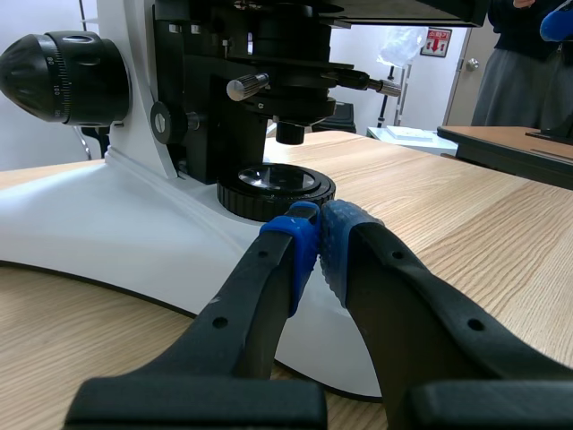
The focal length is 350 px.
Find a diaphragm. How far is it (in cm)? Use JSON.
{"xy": [300, 88], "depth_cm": 17.5}
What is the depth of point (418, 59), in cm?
286.4
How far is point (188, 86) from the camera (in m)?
0.19
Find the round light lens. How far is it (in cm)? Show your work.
Pixel: (276, 184)
Edge pixels: (238, 175), (313, 180)
Size in the image = √((313 - 238)² + (180 - 175)²) = 75 px
Physical size ≈ 4.1 cm
Distance = focal length · physical size / size in the image = 350 · 4.1 / 75 = 19.1 cm
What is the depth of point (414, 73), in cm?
291.3
